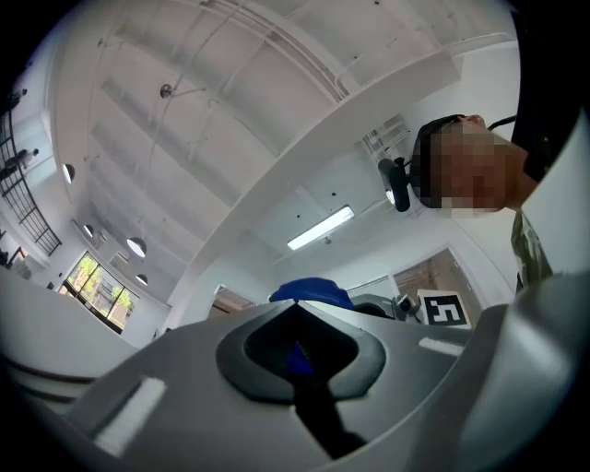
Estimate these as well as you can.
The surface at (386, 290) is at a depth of 6 ft.
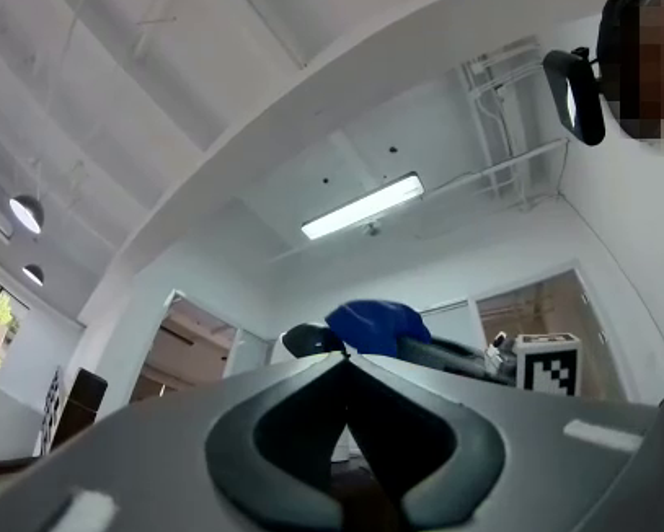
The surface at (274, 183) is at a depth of 10 ft.
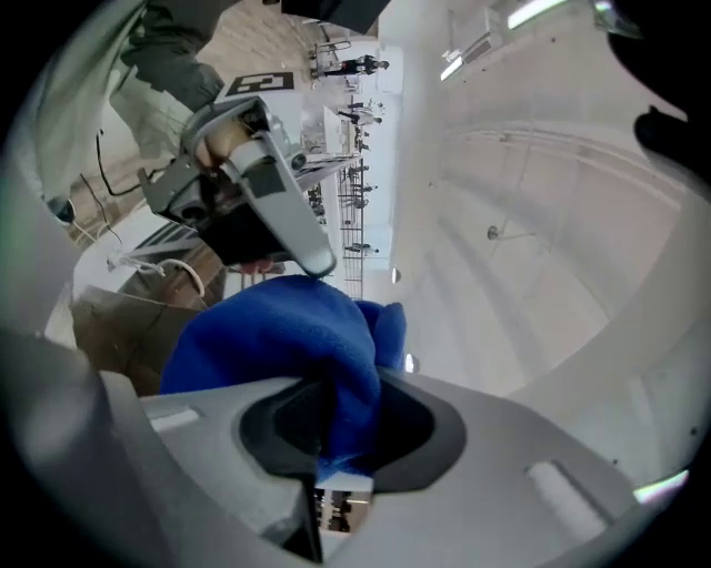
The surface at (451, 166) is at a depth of 12 ft.
